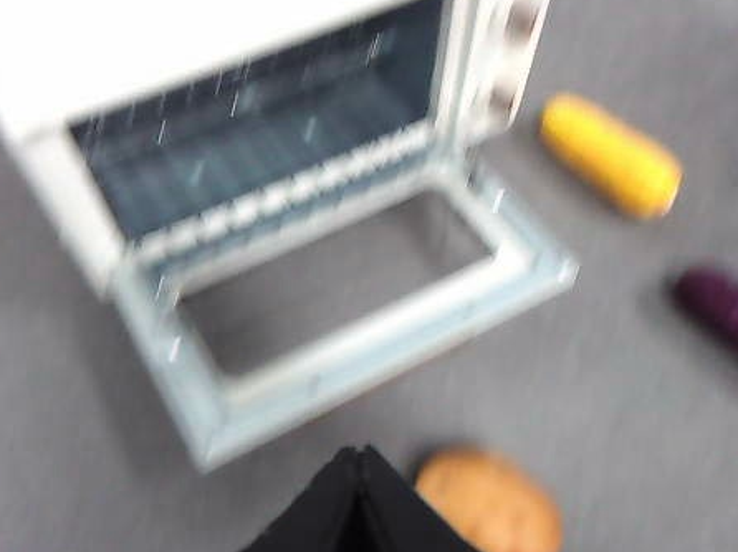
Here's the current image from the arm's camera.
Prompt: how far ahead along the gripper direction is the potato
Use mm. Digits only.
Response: 281

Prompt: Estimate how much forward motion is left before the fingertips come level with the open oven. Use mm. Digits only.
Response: 352

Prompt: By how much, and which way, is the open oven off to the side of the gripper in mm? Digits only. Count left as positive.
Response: +72

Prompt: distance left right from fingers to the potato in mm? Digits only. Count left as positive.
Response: -81

